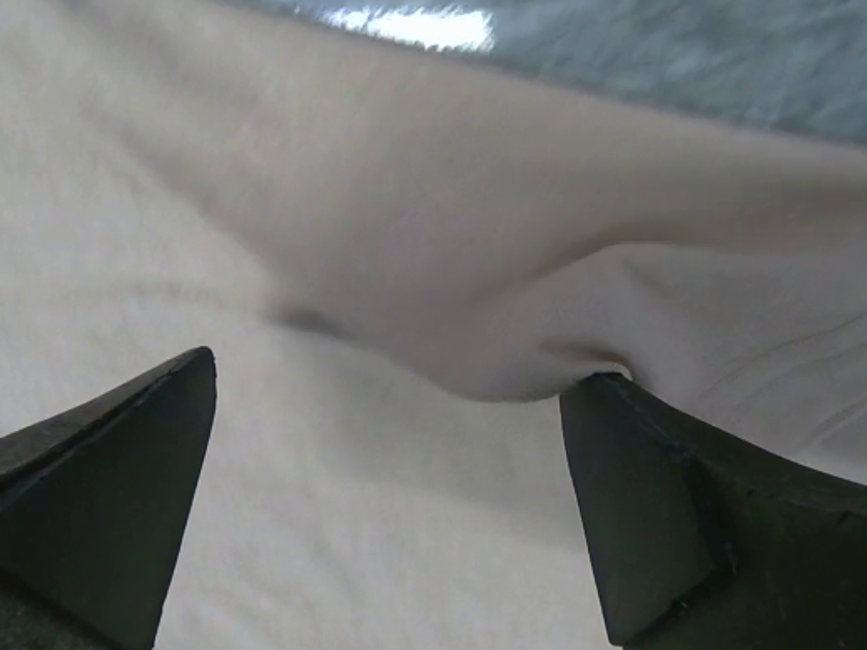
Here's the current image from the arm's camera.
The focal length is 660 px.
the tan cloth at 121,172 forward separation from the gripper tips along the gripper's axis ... 0.05 meters
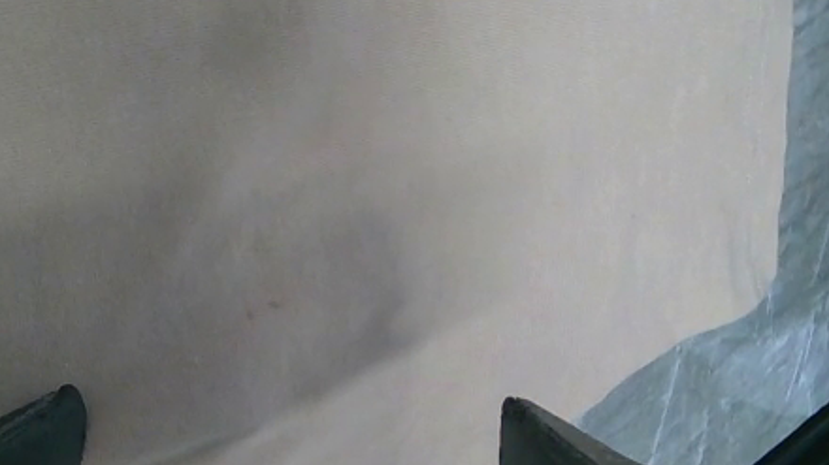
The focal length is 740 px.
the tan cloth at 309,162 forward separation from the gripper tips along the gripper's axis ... 0.05 meters
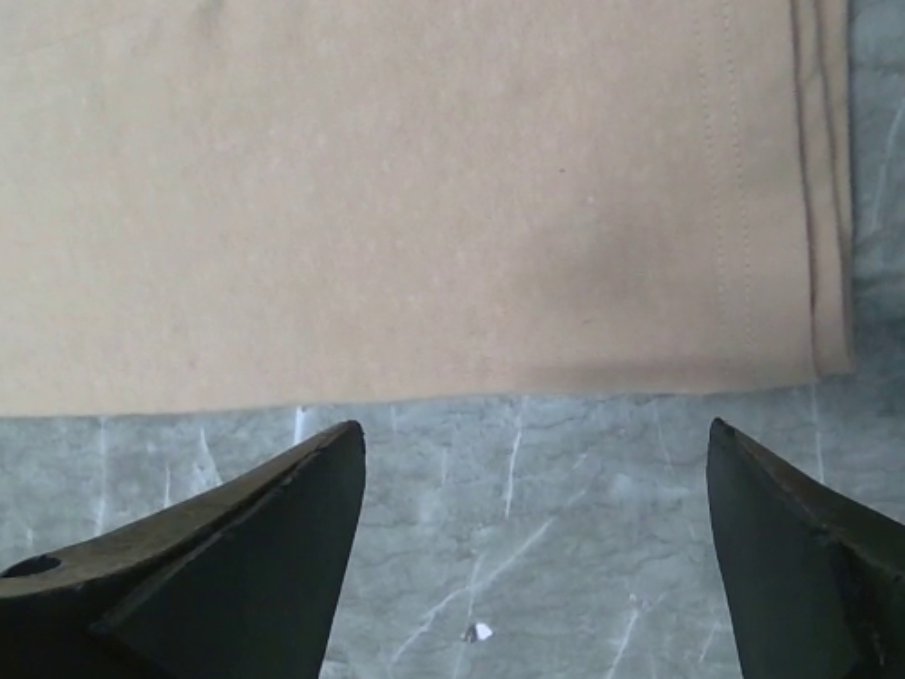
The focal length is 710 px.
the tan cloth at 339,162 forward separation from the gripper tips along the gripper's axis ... 0.09 meters
